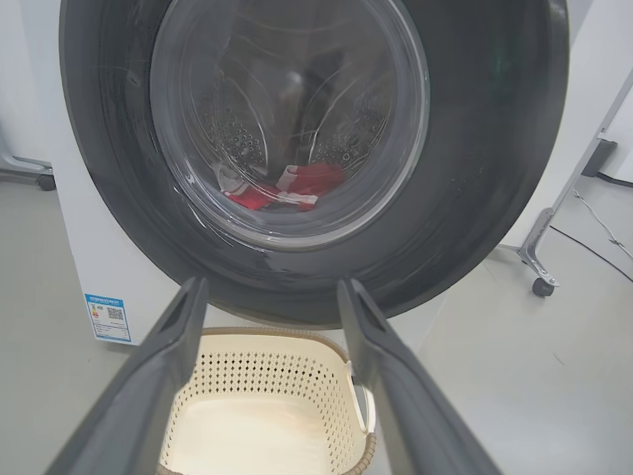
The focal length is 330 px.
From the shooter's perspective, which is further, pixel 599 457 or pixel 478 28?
pixel 599 457

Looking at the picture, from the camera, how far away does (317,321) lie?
39.8 cm

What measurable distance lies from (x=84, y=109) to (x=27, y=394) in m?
0.47

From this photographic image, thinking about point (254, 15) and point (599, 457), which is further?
point (599, 457)

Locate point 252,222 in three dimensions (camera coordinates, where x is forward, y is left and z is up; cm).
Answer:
(45.3, 8.9, 2.1)

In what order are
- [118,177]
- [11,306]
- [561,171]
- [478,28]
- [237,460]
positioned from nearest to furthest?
1. [478,28]
2. [118,177]
3. [237,460]
4. [11,306]
5. [561,171]

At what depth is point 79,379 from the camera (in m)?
0.50

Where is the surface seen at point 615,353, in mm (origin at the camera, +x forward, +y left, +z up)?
(884, -782, -302)

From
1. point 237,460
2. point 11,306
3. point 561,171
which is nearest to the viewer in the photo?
point 237,460

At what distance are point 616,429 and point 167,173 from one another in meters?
0.95

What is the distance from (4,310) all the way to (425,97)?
83.1cm

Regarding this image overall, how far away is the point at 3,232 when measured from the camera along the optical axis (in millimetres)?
781

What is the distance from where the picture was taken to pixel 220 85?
40.5cm

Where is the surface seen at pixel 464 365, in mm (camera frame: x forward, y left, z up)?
(735, -325, -282)

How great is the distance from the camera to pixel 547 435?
0.62 m

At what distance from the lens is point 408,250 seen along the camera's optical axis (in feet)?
1.35

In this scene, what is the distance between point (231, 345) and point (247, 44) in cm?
42.0

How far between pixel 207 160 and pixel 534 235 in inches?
43.85

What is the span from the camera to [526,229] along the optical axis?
3.731 feet

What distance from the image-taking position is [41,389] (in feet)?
1.53

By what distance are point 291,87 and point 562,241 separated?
5.136 ft

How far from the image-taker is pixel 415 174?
0.39 meters

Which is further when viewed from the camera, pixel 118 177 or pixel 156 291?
pixel 156 291
